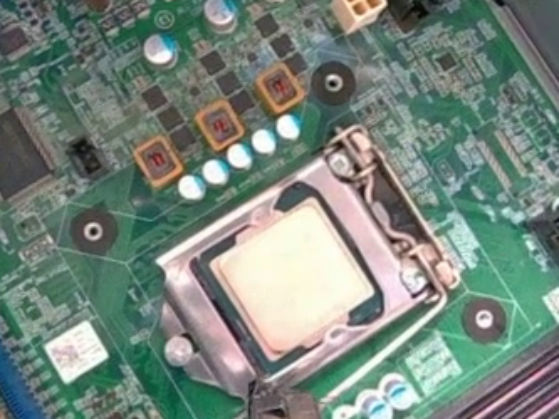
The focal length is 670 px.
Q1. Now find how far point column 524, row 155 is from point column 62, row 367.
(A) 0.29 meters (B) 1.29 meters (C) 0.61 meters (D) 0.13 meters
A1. D

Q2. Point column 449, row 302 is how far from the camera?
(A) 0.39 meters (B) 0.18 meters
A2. B

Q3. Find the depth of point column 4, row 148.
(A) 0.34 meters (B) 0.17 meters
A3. B

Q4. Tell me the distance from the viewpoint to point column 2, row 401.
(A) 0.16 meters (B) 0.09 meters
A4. A

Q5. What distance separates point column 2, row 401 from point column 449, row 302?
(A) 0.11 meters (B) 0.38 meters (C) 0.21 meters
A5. A

